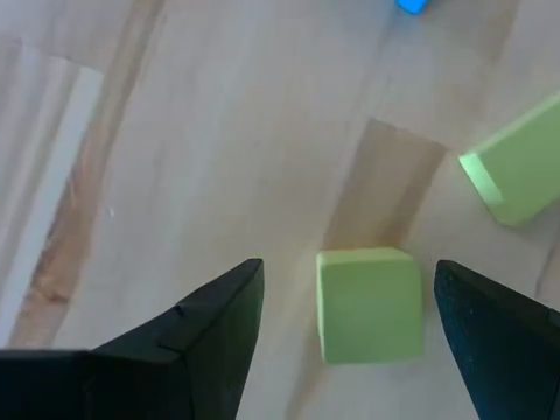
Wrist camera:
In image coordinates where y increases downward, which object has the smaller y value: the small yellow-green cube at pixel (x=369, y=306) or the yellow-green bar at pixel (x=559, y=142)?
A. the small yellow-green cube
B. the yellow-green bar
B
Turned a quarter turn clockwise, would the yellow-green bar at pixel (x=559, y=142) sit above the small yellow-green cube at pixel (x=369, y=306) in the picture?
A. no
B. yes
A
Keeping the yellow-green bar at pixel (x=559, y=142) visible while masking the small yellow-green cube at pixel (x=369, y=306), from which side of the image should a card slide in: right or left?
A. right
B. left
B
